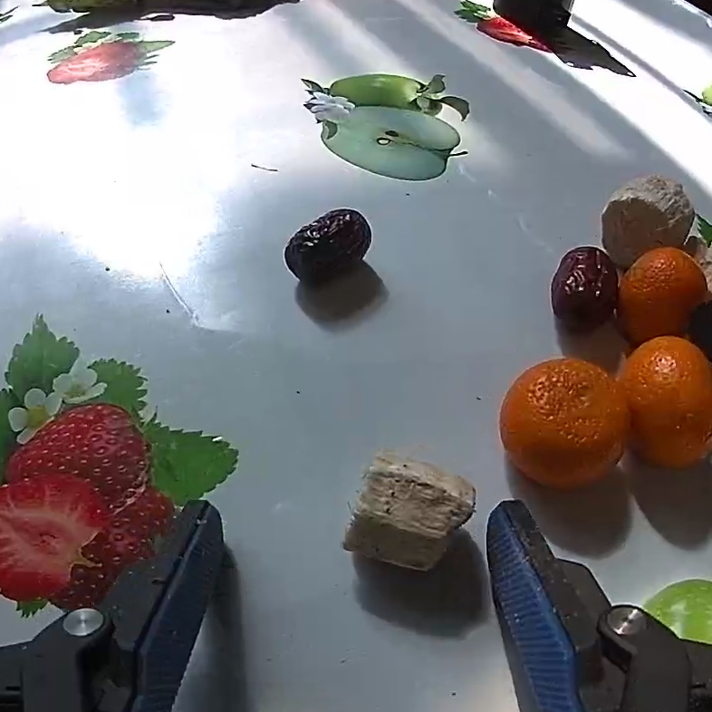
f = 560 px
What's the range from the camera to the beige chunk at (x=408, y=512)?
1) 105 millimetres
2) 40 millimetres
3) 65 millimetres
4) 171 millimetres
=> 1
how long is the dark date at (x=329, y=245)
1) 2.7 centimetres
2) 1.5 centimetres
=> 1
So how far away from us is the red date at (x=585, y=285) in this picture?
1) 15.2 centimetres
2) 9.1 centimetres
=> 1
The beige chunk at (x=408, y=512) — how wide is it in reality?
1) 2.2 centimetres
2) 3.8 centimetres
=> 1
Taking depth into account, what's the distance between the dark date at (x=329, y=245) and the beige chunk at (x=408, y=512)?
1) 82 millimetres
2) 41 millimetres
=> 1
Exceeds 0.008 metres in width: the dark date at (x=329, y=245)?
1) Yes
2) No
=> 1
